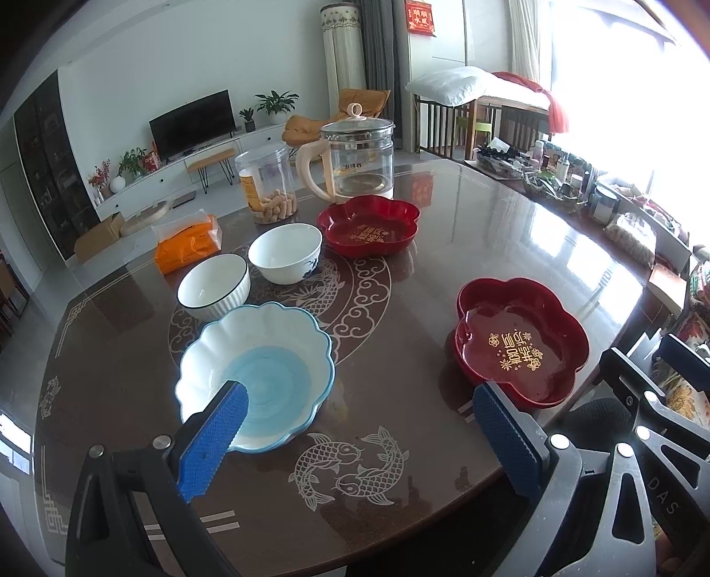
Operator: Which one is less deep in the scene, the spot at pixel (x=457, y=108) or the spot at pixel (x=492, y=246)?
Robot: the spot at pixel (x=492, y=246)
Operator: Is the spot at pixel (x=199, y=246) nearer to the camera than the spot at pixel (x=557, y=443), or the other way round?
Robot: the spot at pixel (x=557, y=443)
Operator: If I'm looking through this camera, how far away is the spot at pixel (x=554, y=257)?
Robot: around 0.416 m
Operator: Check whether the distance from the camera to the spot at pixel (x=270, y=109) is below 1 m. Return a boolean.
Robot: false
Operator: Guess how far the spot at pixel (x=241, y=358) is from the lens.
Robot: around 0.306 m
